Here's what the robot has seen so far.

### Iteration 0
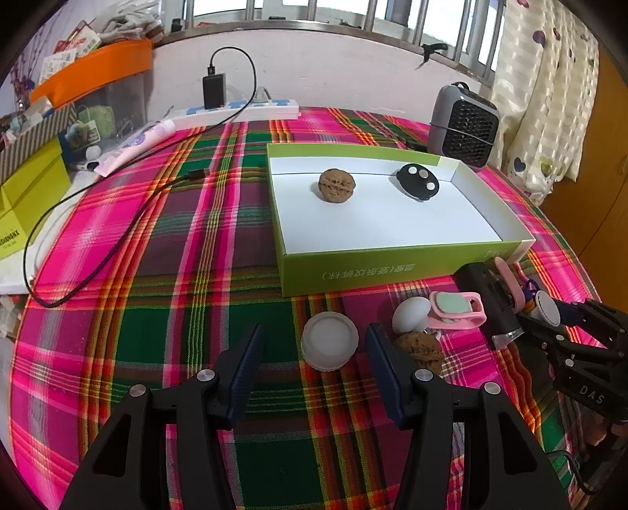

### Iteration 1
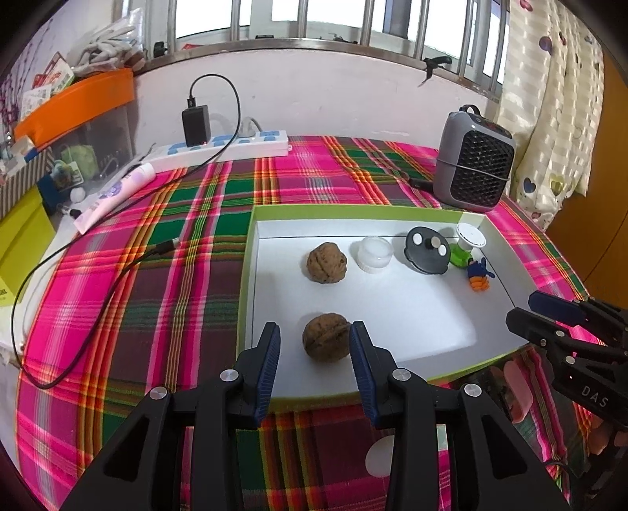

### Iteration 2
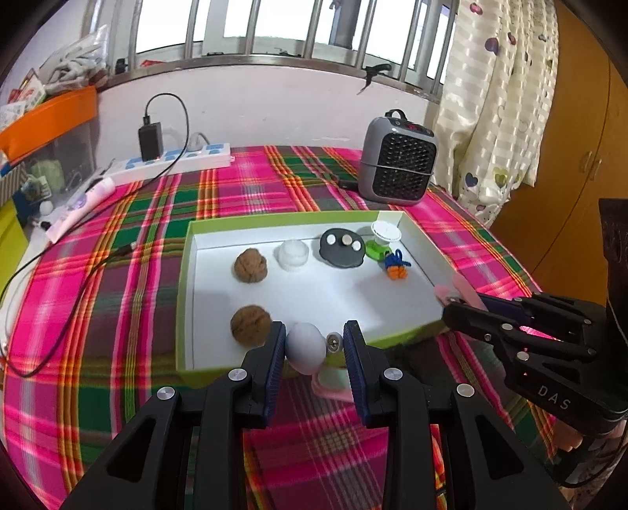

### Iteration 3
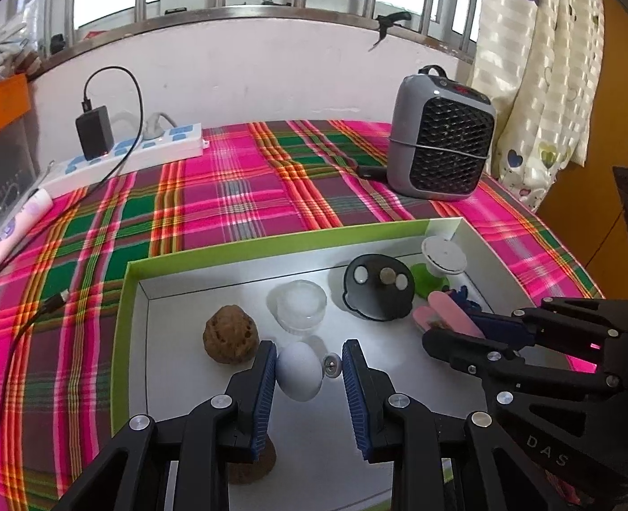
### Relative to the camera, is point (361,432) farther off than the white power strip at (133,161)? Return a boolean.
false

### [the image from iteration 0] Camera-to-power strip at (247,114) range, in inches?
around 13.5 inches

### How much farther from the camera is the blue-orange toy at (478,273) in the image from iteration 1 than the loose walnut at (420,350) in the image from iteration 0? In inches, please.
3.1 inches

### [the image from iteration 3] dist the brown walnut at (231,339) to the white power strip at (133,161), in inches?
around 11.5 inches

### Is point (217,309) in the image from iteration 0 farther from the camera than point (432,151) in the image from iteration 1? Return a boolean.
false

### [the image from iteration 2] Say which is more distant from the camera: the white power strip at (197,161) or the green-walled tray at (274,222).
the white power strip

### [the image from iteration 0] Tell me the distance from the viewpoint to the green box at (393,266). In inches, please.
around 5.4 inches

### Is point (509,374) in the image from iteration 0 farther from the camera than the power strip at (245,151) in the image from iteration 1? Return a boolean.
false

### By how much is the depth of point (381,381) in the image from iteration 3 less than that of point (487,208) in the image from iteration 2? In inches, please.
23.9 inches

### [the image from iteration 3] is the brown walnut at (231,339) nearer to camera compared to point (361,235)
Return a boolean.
true

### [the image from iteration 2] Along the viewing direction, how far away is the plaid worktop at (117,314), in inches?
around 6.2 inches

